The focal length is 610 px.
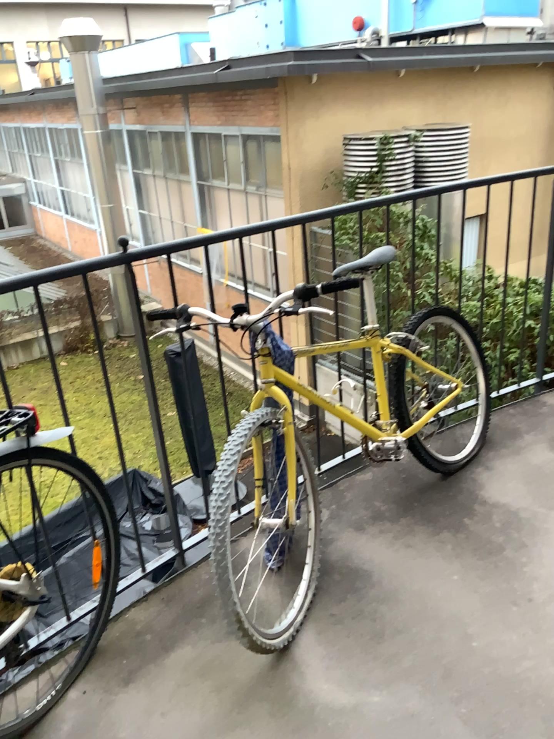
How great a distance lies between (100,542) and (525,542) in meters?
1.30

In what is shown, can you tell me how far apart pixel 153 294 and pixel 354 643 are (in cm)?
109

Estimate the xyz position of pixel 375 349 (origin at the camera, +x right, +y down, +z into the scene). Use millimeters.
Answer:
(339, -41, 2090)

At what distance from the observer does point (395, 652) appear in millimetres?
1607

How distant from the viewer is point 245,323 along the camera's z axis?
1.68 meters

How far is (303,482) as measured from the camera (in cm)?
188

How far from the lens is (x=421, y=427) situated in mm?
2123

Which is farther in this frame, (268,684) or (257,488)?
(257,488)

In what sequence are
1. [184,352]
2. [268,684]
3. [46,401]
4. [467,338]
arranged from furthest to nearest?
[467,338] > [46,401] > [184,352] > [268,684]

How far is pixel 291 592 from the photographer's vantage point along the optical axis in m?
1.71

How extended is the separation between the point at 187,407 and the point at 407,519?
0.87 m

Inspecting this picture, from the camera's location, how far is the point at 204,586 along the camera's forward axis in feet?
6.10

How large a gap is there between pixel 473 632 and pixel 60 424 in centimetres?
122

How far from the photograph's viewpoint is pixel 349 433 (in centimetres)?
229

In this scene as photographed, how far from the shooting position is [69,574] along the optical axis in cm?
151

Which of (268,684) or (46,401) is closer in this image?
(268,684)

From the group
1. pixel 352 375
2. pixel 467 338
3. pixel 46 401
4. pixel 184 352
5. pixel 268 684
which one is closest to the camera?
pixel 268 684

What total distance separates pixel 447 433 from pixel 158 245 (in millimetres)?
1444

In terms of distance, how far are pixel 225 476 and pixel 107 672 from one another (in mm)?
648

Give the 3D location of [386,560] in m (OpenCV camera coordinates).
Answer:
(0.35, 0.62, 1.91)

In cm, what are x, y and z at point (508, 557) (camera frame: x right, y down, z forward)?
(72, 60, 189)

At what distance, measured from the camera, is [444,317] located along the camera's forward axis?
95.0 inches
